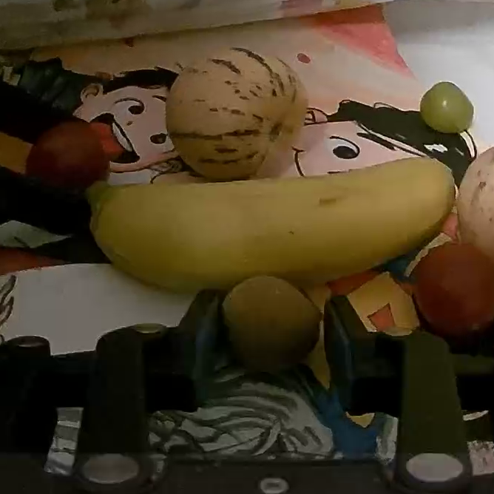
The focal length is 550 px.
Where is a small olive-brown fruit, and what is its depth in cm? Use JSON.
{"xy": [271, 320], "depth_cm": 14.0}
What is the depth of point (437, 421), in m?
0.066
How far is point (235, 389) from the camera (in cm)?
14.8
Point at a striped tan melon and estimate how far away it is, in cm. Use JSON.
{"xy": [234, 114], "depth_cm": 19.1}
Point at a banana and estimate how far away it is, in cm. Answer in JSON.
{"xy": [267, 228], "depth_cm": 16.8}
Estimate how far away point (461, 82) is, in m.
0.313
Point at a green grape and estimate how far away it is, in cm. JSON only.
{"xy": [447, 106], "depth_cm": 25.9}
